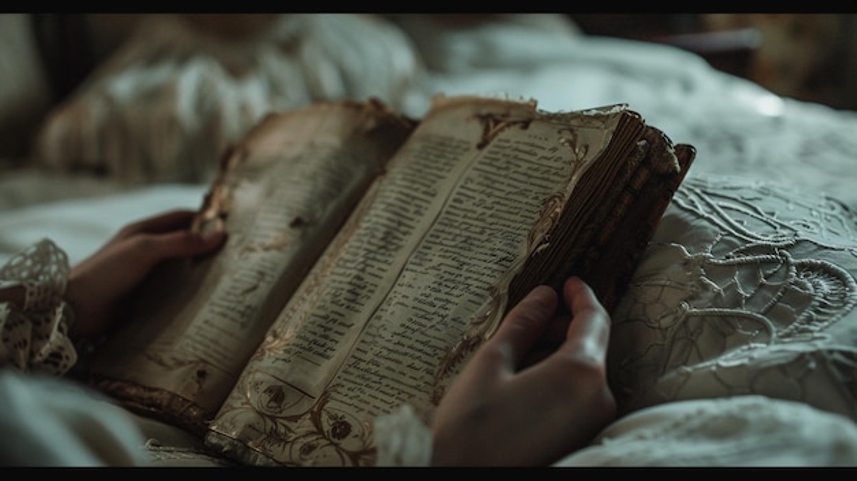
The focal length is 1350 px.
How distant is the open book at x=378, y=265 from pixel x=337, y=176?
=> 12.2cm
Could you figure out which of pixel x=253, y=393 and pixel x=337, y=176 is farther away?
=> I think pixel x=337, y=176.
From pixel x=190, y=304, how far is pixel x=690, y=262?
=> My estimate is 31.1cm.
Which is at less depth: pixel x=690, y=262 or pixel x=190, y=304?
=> Should be pixel x=690, y=262.
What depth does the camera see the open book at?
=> About 73.1cm from the camera.
